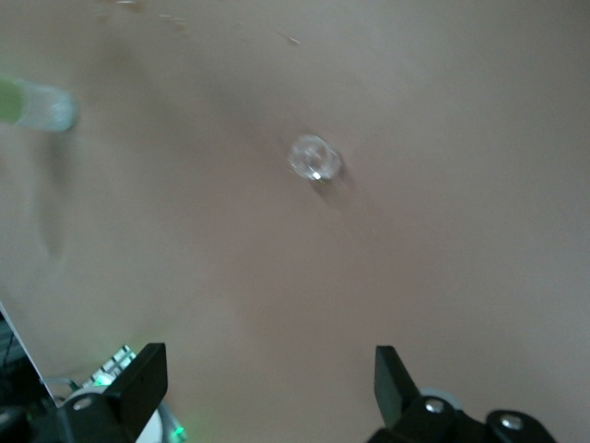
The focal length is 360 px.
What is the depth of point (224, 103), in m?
0.521
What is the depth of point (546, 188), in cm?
38.0
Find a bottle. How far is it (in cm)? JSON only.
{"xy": [37, 103], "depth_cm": 57.7}
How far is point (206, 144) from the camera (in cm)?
53.9
